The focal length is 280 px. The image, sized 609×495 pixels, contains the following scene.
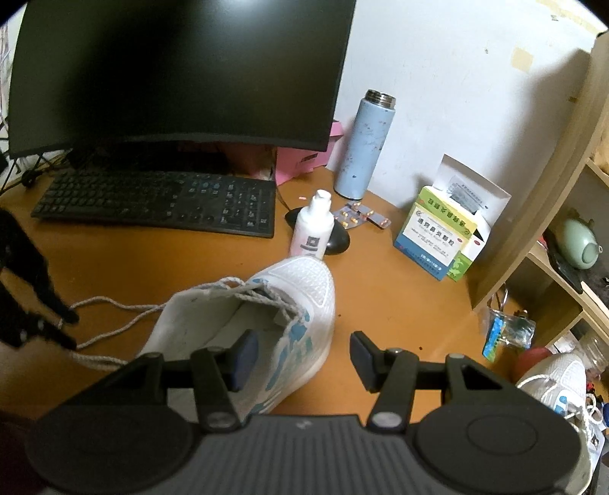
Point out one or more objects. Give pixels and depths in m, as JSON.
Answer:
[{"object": "medicine box", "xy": [436, 238], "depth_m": 0.399}, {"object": "keyboard", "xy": [160, 202], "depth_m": 0.385}, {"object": "flask", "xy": [364, 147], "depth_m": 0.462}, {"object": "monitor", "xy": [175, 69], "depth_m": 0.285}]

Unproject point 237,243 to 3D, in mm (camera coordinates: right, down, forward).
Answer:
(-92, -36, 389)

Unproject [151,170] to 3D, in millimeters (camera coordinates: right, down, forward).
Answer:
(-269, -174, 432)

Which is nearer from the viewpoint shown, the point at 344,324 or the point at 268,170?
the point at 344,324

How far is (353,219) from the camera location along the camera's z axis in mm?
484

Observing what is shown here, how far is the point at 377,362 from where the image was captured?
9.7 centimetres

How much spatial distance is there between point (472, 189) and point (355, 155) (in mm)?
218

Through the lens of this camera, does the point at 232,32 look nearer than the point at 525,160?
Yes

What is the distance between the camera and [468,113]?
0.397 m

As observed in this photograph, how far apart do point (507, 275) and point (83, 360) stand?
1.774 feet

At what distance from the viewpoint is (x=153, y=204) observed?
14.92 inches

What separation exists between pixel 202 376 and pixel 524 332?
0.480m

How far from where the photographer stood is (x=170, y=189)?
15.88 inches

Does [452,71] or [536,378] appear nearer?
[536,378]

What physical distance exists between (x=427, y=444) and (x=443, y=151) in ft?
1.816

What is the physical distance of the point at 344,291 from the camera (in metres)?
0.369

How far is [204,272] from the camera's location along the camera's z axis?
0.340 meters

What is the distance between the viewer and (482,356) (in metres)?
0.331
